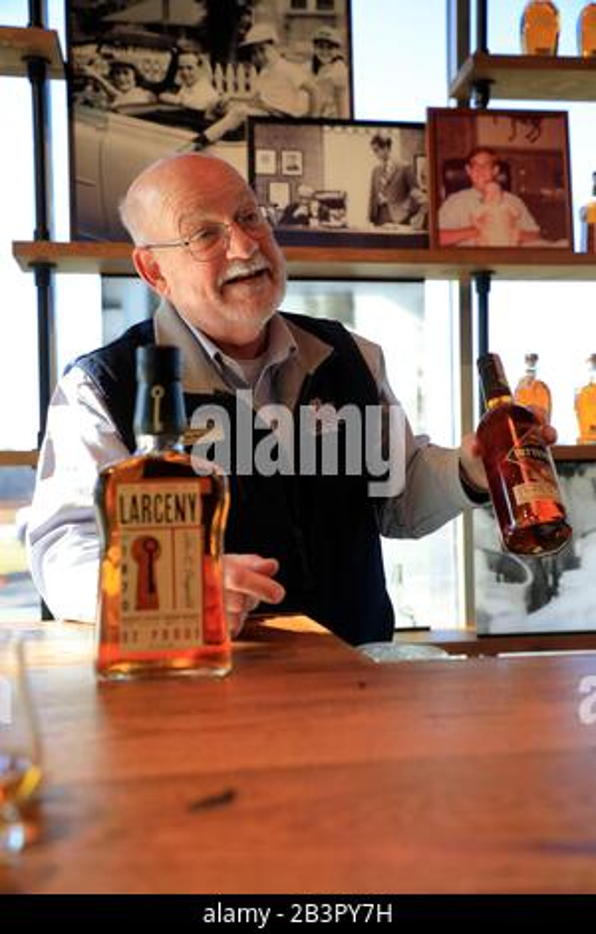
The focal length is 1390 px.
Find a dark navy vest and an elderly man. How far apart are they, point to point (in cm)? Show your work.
Dark navy vest: at (289, 505), depth ≈ 171.5 cm
Elderly man: at (225, 360), depth ≈ 173.1 cm
Offset in the image plane ≈ 19.7 cm
Depth offset = 173.1 - 171.5 = 1.6 cm
Total distance = √(offset in the image plane² + depth offset²) = √(19.7² + 1.6²) = 19.8 cm
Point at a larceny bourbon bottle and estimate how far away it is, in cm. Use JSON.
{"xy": [159, 541], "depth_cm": 104.6}
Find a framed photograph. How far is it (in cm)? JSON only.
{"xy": [344, 187], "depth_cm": 227.0}
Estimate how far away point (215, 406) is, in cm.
168.9
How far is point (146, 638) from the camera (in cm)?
104.4
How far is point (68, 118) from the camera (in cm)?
222.5
